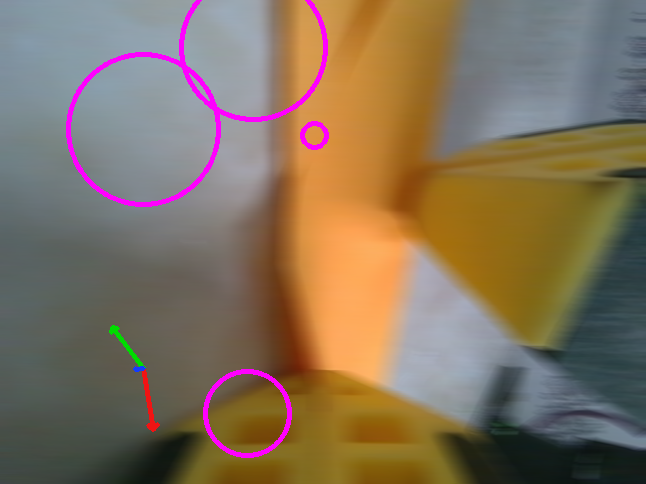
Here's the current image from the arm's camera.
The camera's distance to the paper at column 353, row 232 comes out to 9.4cm.
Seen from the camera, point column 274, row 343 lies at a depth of 8.5cm.
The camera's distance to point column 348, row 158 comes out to 8.7cm.
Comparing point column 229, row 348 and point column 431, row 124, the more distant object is point column 431, row 124.
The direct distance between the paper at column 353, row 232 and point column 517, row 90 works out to 16.7cm.
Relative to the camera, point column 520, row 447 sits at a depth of 33.5cm.
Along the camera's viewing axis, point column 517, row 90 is 20.6cm out.
